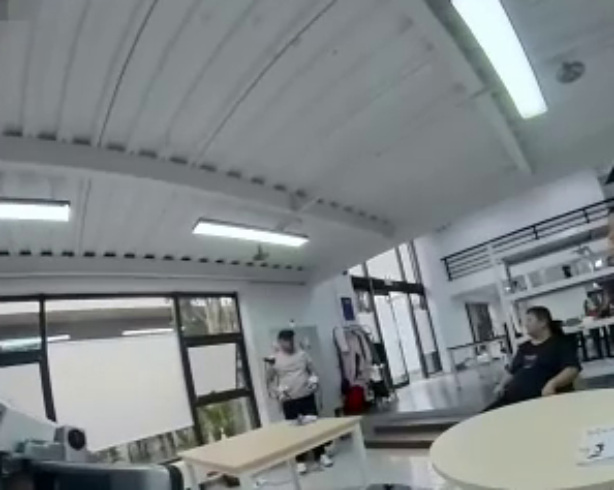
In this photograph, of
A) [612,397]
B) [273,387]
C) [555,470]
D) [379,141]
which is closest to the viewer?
[555,470]

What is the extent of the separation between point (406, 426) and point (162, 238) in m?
3.74

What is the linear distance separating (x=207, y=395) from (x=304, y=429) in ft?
8.51

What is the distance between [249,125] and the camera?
2.34 m

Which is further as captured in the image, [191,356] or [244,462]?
[191,356]

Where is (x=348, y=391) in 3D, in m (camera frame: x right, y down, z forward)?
(0.617, 2.422, 4.785)

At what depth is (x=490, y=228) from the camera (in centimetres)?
577.4

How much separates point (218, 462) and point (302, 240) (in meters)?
2.29

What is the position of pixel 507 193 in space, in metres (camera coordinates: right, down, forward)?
(2.207, -0.706, 3.153)

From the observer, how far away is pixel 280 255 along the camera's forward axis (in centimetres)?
470.7

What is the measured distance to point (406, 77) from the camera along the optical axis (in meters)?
2.03

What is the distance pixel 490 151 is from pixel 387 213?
149.6 centimetres

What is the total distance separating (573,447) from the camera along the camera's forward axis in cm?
52.8

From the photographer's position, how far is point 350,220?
12.210ft

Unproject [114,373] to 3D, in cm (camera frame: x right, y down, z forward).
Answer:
(-247.3, 141.8, 356.7)

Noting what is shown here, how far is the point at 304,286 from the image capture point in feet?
17.95

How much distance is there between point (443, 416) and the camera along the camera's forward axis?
3.11 metres

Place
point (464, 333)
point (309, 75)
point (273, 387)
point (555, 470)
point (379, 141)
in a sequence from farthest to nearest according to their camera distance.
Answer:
point (464, 333) > point (273, 387) > point (379, 141) > point (309, 75) > point (555, 470)

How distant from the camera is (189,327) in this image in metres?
4.27

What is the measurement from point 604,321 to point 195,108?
11.321 feet

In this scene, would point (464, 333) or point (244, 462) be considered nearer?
point (244, 462)

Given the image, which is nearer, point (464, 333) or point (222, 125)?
point (222, 125)

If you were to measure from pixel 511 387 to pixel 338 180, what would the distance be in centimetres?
245.6
